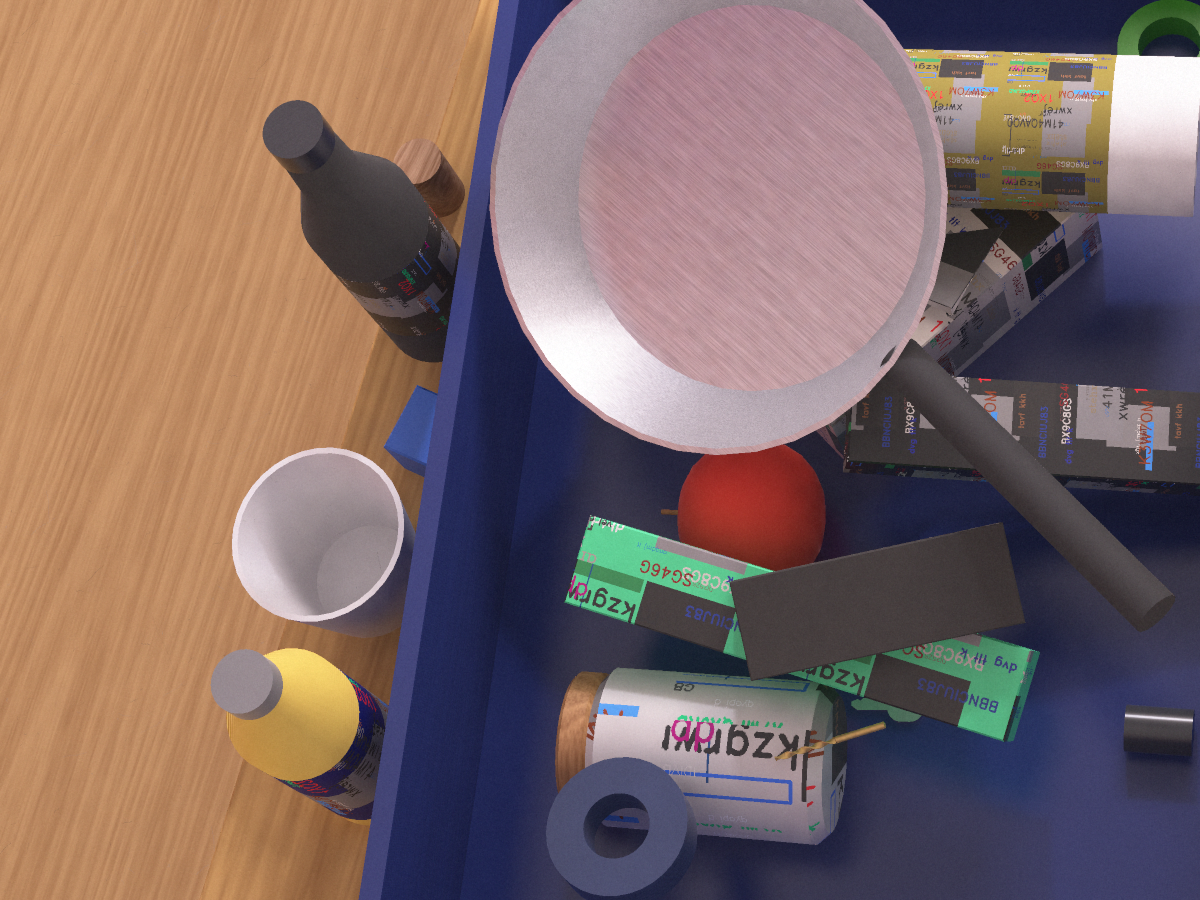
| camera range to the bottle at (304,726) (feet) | 4 |
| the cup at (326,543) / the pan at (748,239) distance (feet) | 1 |
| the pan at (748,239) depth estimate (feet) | 4 |
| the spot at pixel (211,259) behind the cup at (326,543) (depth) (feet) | 4 |
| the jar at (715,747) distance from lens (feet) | 4 |
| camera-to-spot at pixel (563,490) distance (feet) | 5 |
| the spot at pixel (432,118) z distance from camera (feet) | 8 |
